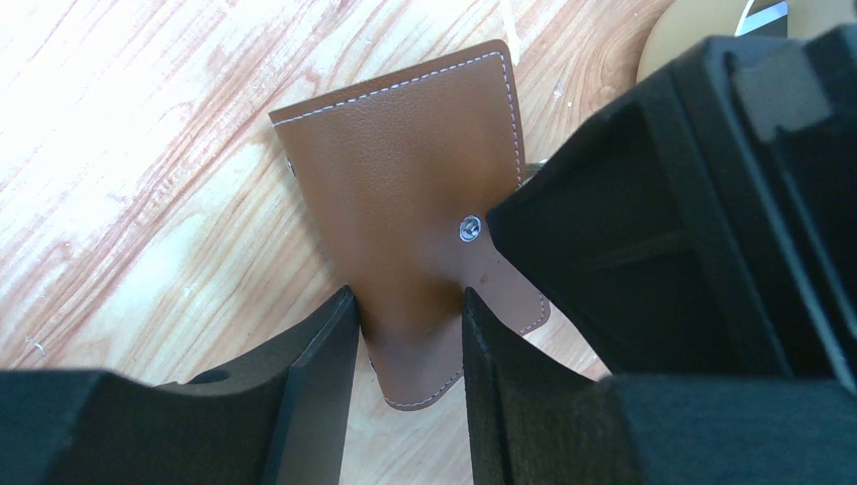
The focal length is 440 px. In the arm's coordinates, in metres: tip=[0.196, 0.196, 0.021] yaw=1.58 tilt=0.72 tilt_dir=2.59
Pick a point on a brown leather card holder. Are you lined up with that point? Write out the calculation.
Brown leather card holder: at (402, 143)
Where the gripper would land, going straight down: (407, 296)
Offset right in the image ≈ -0.007 m
Offset up in the image ≈ 0.052 m
Image right, in the arm's axes = (cos(yaw), sin(yaw)) = (cos(1.58), sin(1.58)) = (-0.009, 1.000)
Image up, in the arm's axes = (-sin(yaw), cos(yaw)) = (-1.000, -0.009)
Move = offset right × image right + offset up × image up = -0.007 × (-0.009, 1.000) + 0.052 × (-1.000, -0.009) = (-0.052, -0.007) m
Goal = tip + move = (0.196, 0.196) + (-0.052, -0.007) = (0.144, 0.189) m
Distance to move = √((-0.052)² + (-0.007)²) = 0.052 m
Lined up (within 0.02 m)? 0.052 ≥ 0.02, so no
